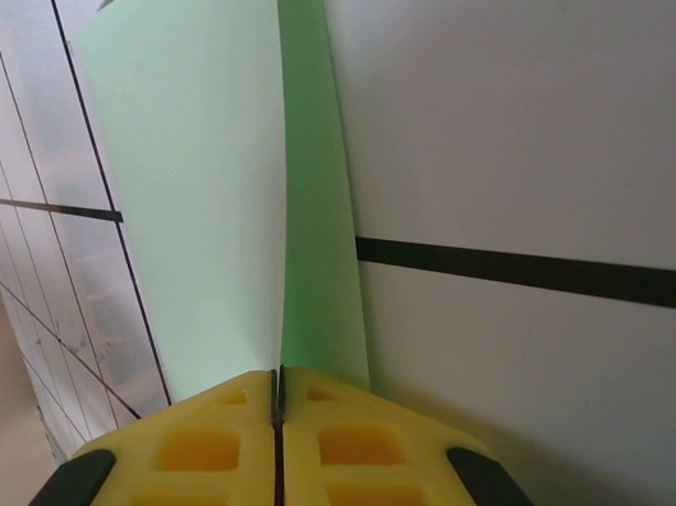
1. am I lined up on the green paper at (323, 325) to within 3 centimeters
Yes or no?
yes
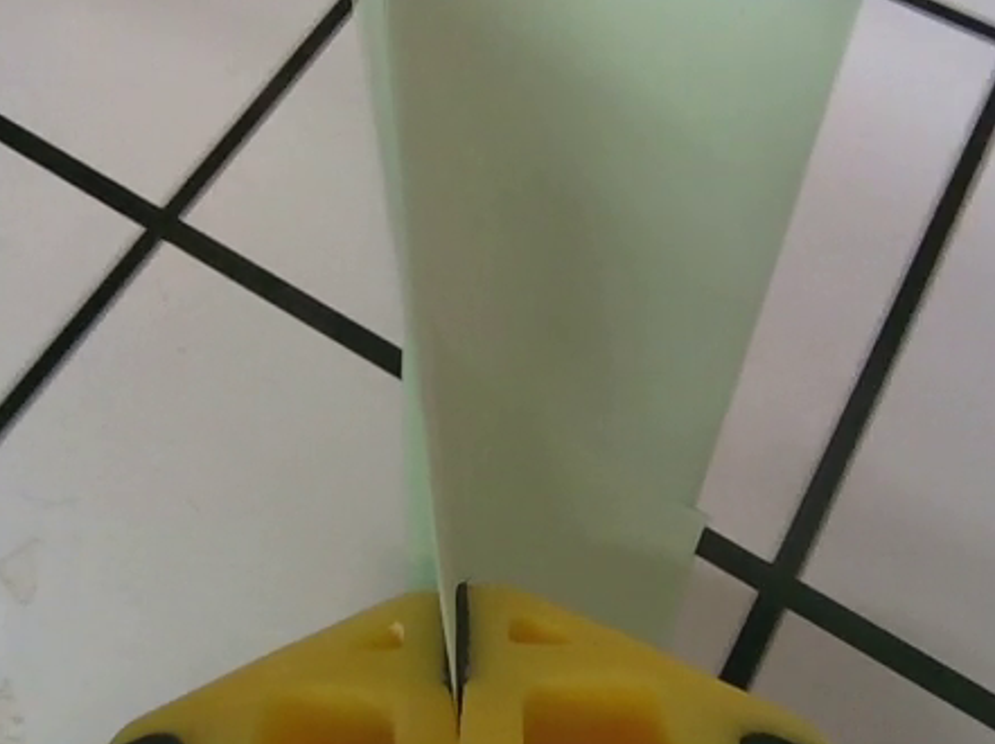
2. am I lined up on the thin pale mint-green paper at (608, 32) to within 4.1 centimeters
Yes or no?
no
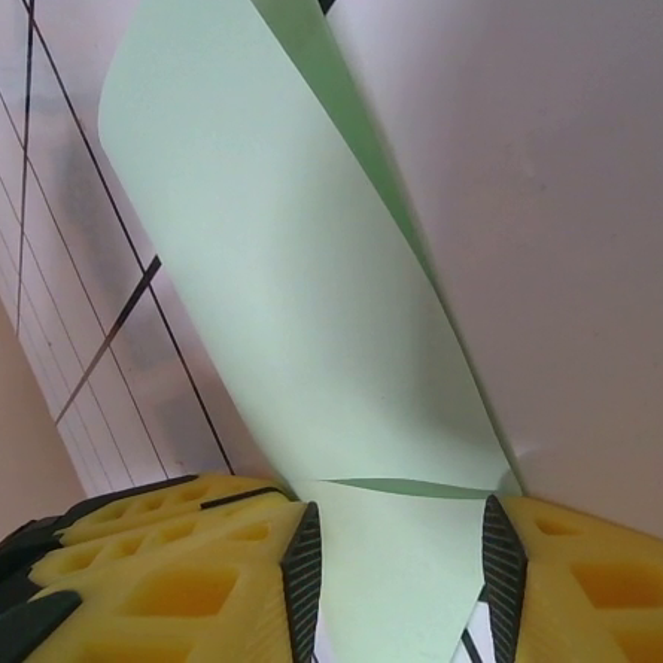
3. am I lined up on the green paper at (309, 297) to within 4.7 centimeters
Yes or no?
yes
